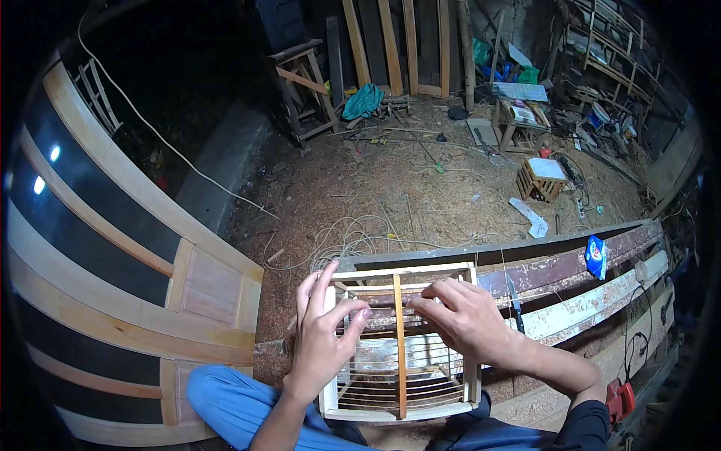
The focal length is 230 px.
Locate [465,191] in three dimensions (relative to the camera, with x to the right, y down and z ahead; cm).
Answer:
(70.9, -25.6, 145.1)

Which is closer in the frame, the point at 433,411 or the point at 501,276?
the point at 433,411

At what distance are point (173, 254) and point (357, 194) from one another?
119.1 centimetres

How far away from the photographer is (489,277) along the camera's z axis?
2.039 ft

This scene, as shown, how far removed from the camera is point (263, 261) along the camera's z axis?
4.705 feet

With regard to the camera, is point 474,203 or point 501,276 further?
point 474,203

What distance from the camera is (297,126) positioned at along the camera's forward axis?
6.171 feet

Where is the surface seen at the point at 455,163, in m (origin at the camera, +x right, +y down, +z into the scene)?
(0.697, -0.490, 1.577)

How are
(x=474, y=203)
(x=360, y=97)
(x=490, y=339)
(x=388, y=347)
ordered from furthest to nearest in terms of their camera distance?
(x=360, y=97)
(x=474, y=203)
(x=388, y=347)
(x=490, y=339)

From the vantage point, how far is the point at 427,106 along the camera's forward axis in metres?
1.974

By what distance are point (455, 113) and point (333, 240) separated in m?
1.640

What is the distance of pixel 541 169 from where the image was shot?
1.043m

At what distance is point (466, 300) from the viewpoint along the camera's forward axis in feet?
0.751

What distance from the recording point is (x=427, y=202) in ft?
4.737

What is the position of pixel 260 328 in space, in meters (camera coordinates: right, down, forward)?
(-0.611, 0.600, 1.205)

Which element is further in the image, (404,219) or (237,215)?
(237,215)

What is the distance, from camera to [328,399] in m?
0.262

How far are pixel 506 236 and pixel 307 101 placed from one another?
2218mm

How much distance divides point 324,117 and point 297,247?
52.82 inches

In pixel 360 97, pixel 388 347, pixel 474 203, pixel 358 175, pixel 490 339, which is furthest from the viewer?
pixel 360 97

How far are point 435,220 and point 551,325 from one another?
0.961 m

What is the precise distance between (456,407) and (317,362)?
20.1 centimetres

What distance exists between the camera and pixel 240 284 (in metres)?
1.145
